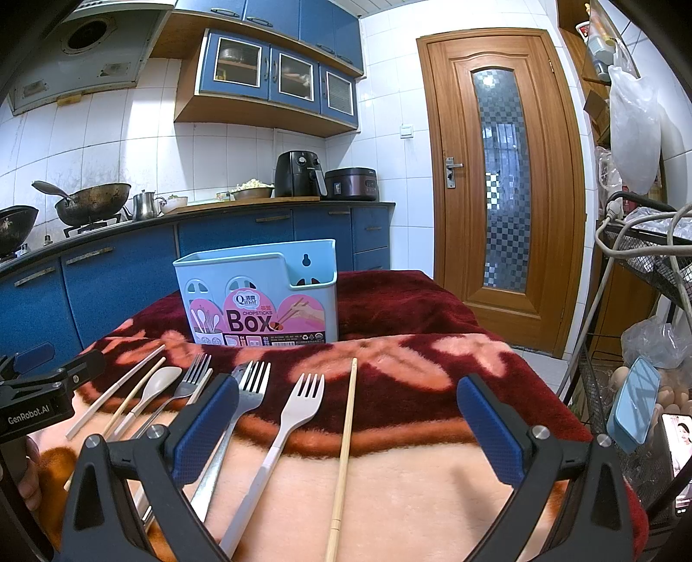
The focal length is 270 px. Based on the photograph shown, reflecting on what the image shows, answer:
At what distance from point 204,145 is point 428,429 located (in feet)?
4.801

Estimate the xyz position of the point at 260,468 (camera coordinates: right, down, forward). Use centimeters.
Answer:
(-5.1, 9.9, 12.7)

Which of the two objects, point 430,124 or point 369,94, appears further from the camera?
point 369,94

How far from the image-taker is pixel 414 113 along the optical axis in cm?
124.9

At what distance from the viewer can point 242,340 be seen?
0.287m

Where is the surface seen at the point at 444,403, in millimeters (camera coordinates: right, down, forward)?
(72, 76, 176)

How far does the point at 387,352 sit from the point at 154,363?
25.6 cm

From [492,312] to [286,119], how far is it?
1.589 metres

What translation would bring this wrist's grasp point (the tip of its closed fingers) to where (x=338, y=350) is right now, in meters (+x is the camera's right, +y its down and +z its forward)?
(-0.009, 0.014, 0.134)

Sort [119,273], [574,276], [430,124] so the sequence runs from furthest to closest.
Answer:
[430,124]
[574,276]
[119,273]

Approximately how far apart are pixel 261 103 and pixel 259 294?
1174 millimetres

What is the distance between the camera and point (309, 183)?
1.226 meters

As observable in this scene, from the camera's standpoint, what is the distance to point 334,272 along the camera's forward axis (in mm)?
296

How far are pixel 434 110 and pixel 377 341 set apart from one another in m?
1.510

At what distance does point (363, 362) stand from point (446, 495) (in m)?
0.148

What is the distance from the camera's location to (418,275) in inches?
20.95

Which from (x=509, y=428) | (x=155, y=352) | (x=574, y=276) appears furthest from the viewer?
(x=574, y=276)

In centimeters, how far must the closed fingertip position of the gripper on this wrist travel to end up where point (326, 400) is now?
7.6

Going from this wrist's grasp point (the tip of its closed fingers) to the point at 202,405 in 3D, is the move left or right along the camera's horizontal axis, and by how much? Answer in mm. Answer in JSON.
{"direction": "left", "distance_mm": 52}

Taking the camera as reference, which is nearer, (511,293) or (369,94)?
(511,293)

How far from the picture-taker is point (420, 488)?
0.364 feet

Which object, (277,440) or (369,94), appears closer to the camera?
(277,440)

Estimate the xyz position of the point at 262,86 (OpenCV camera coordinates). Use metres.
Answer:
(-0.394, -0.994, 0.886)

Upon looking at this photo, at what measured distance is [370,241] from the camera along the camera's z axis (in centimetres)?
143.3

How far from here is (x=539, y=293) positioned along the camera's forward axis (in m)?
1.141

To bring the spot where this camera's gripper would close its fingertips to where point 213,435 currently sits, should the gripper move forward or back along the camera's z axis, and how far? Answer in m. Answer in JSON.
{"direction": "back", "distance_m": 0.052}

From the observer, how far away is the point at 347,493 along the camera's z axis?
0.113m
